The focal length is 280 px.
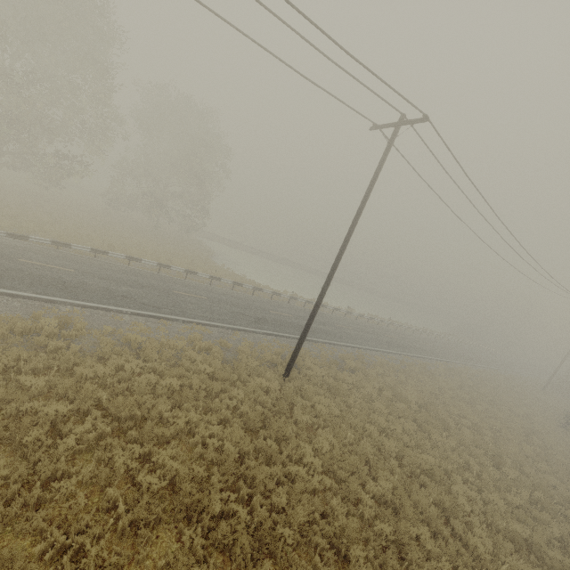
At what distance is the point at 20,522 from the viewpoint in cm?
514

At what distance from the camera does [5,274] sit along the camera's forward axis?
39.9 ft

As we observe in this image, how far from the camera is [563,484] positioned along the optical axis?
14312 millimetres

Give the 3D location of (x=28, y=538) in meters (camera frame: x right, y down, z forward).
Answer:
(-4.51, 4.45, 5.00)

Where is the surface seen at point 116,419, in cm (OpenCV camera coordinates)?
(-468, 374, 791)

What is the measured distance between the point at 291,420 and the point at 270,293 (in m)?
16.0

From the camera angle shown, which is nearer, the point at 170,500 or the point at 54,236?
the point at 170,500

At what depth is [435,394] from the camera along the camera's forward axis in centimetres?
1873

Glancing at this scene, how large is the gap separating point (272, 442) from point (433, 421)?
9.93m

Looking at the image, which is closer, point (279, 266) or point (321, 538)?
point (321, 538)

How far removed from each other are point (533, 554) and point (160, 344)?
14983 mm

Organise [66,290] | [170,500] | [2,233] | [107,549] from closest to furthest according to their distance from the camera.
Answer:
[107,549]
[170,500]
[66,290]
[2,233]

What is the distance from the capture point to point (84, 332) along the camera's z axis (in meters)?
10.6

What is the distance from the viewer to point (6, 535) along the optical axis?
194 inches

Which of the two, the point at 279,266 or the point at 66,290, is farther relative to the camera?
the point at 279,266

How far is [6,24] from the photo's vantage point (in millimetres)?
17672

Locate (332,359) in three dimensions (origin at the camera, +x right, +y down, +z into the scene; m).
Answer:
(2.85, 4.45, 17.05)

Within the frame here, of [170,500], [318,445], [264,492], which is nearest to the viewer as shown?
[170,500]

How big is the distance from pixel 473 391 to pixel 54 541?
90.2 feet

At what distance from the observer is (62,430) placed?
664 cm
